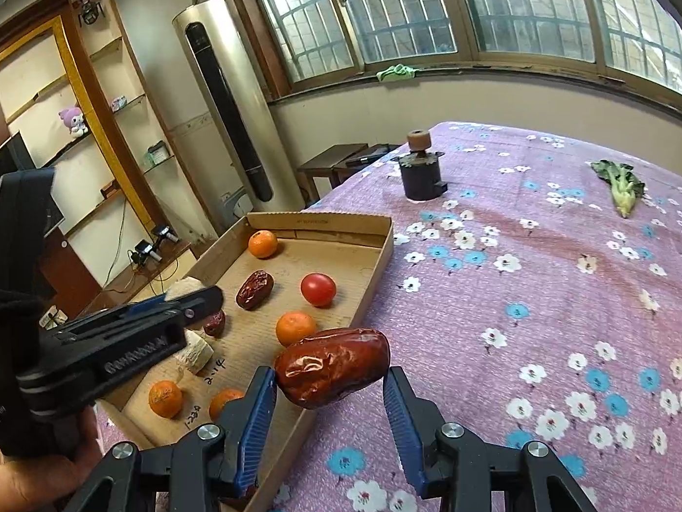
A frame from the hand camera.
How wide is the soft date from the gripper's point of view? Tell me briefly.
Around 2.9 centimeters across.
Roughly how long would you say the soft date is? Tell me briefly.
Probably 4.8 centimeters.
